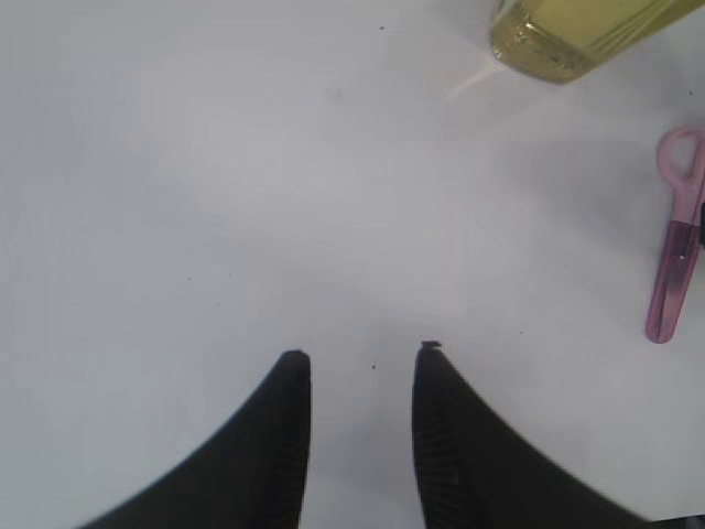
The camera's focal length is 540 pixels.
Input: Estimate the sideways and vertical offset of the yellow bottle seen at (572, 33) from the gripper's line of sight. (in metres)
Output: It needs 0.100 meters right and 0.074 meters up.
Input: How much more forward travel do the fingers need to be level with the yellow bottle seen at (572, 33)? (in metres)
Output: 0.177 meters or so.
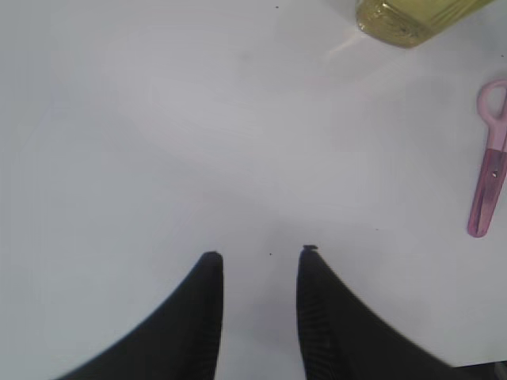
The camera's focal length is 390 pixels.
Input: Estimate the sideways and vertical offset of the yellow-liquid bottle seen at (408, 14) from the gripper's line of sight. (in metres)
Output: It needs 0.100 meters right and 0.080 meters up.
Input: How much more forward travel do the fingers need to be level with the yellow-liquid bottle seen at (408, 14)? (in metres)
Output: 0.184 meters or so.
